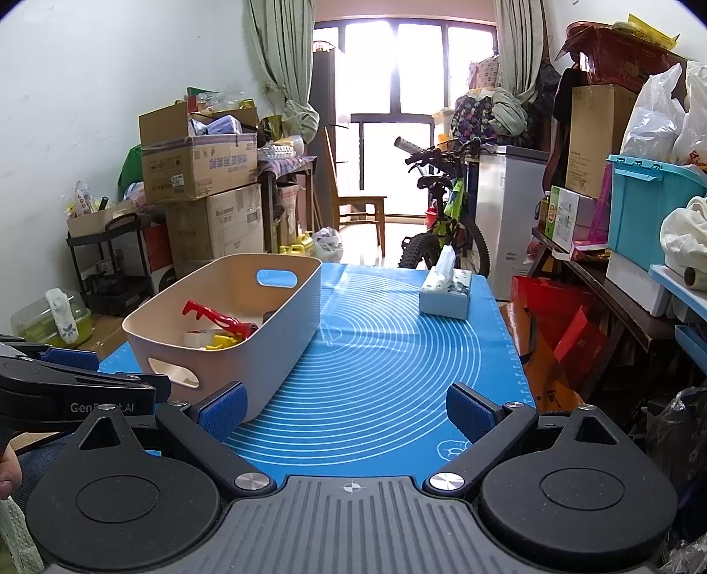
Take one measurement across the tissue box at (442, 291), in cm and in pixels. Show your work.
True span ~ 9.0 cm
Endpoints: (421, 288), (469, 295)
Span in pixels = sqrt((469 - 421)**2 + (295 - 288)**2) = 49 px
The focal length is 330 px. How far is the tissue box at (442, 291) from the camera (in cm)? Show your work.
Distance = focal length * true span / span in pixels = 330 * 9.0 / 49 = 60.6 cm
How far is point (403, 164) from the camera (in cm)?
319.4
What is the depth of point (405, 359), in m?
0.495
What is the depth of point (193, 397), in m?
0.354
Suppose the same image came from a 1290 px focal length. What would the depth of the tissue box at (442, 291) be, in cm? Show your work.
Distance = focal length * true span / span in pixels = 1290 * 9.0 / 49 = 236.9 cm
